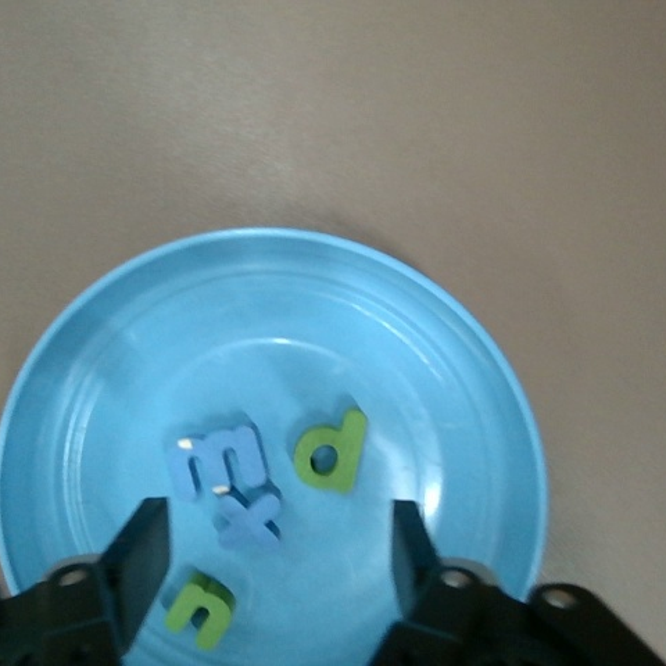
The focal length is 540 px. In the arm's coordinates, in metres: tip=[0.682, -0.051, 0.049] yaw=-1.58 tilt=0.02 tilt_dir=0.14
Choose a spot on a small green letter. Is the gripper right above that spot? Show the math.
Small green letter: at (328, 451)
Going straight down, the gripper lands at: (286, 489)
Gap right in the image ≈ 0.016 m
Gap up in the image ≈ 0.015 m
Image right, in the arm's axes = (cos(yaw), sin(yaw)) = (cos(-1.58), sin(-1.58)) = (-0.009, -1.000)
Image up, in the arm's axes = (-sin(yaw), cos(yaw)) = (1.000, -0.009)
Move = gap right · image right + gap up · image up = 0.016 · (-0.009, -1.000) + 0.015 · (1.000, -0.009) = (0.015, -0.016) m
New position = tip + move = (0.682, -0.051) + (0.015, -0.016) = (0.697, -0.067) m
Length of the move = √(0.015² + (-0.016)²) = 0.022 m
Lined up (within 0.02 m)? 0.022 ≥ 0.02, so no
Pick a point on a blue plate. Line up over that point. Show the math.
Blue plate: at (269, 332)
Going straight down, the gripper lands at: (286, 489)
Gap right in the image ≈ -0.005 m
Gap up in the image ≈ 0.062 m
Image right, in the arm's axes = (cos(yaw), sin(yaw)) = (cos(-1.58), sin(-1.58)) = (-0.009, -1.000)
Image up, in the arm's axes = (-sin(yaw), cos(yaw)) = (1.000, -0.009)
Move = gap right · image right + gap up · image up = -0.005 · (-0.009, -1.000) + 0.062 · (1.000, -0.009) = (0.062, 0.004) m
New position = tip + move = (0.682, -0.051) + (0.062, 0.004) = (0.744, -0.047) m
Length of the move = √(0.062² + 0.004²) = 0.062 m
Lined up already (within 0.02 m)? 0.062 ≥ 0.02, so no
